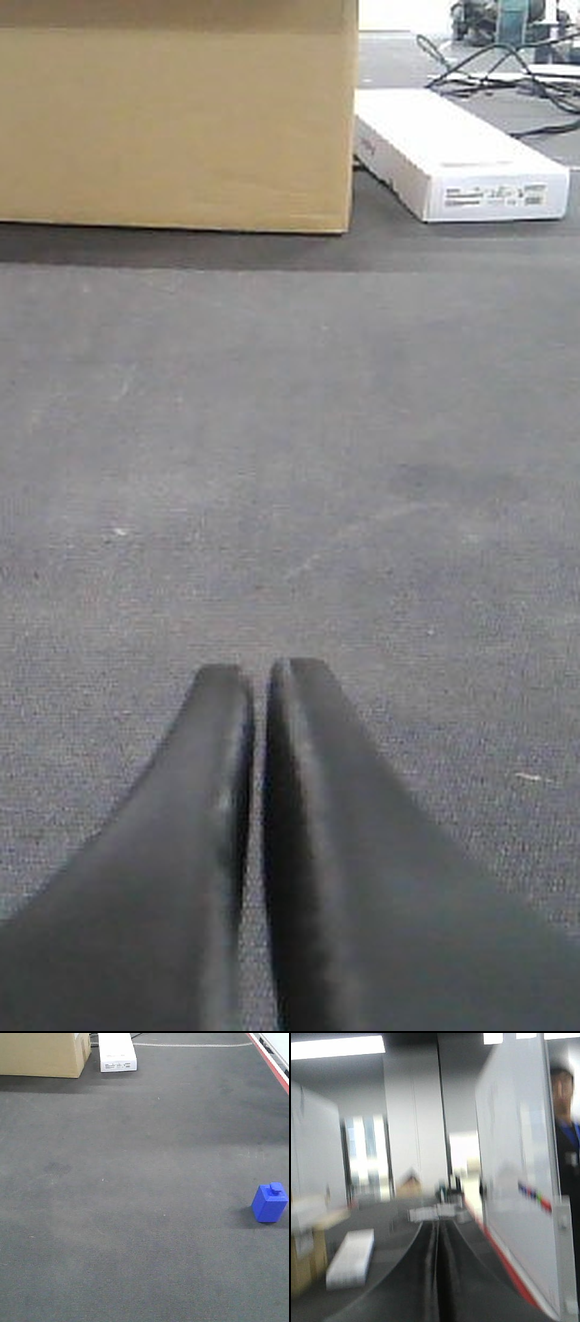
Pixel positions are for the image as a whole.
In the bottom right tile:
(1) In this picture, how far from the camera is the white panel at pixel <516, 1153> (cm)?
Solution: approx. 104.6 centimetres
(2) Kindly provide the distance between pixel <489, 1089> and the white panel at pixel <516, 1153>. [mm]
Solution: approx. 515 millimetres
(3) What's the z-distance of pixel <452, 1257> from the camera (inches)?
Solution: approx. 3.4 inches
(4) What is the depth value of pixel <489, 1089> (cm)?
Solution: approx. 143.1 centimetres
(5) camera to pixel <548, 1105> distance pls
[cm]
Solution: approx. 73.0 centimetres
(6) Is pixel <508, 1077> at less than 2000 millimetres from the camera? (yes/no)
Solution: yes
